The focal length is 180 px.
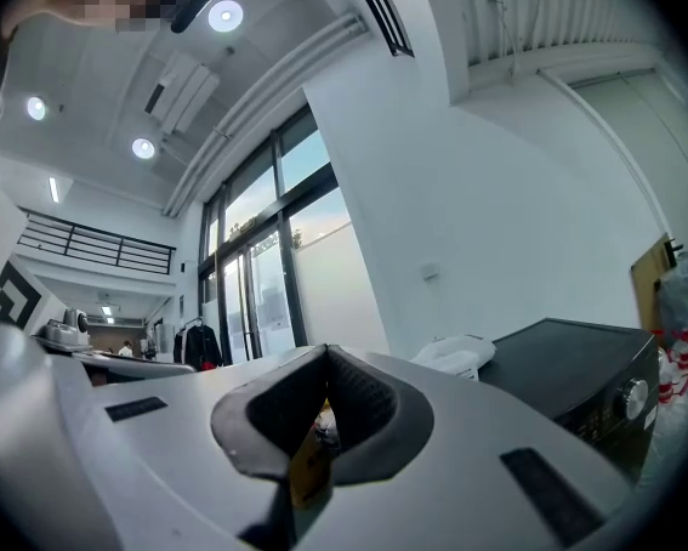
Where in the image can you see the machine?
[574, 364]

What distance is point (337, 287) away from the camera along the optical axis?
1.73 m

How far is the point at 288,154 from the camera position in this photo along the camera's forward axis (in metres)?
2.37

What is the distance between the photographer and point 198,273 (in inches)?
122.54

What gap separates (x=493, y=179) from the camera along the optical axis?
2.949 ft

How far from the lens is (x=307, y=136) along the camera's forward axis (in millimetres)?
2220

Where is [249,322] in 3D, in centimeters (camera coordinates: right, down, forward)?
(-121.3, 62.6, 218.2)

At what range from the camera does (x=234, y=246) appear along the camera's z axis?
249.1cm

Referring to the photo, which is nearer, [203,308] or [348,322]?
[348,322]

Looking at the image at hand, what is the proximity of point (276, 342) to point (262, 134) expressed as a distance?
353.0 centimetres

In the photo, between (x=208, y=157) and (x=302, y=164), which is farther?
(x=208, y=157)

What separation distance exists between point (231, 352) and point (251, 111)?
408.5 cm

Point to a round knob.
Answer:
(636, 398)

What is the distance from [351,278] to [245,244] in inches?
67.43

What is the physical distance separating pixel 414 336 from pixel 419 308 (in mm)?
172

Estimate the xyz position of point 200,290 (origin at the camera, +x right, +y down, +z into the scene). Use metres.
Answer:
(-2.845, 0.361, 3.068)

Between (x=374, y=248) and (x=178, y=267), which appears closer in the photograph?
(x=374, y=248)

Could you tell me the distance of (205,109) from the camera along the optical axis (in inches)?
89.50

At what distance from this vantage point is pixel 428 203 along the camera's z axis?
3.586 feet
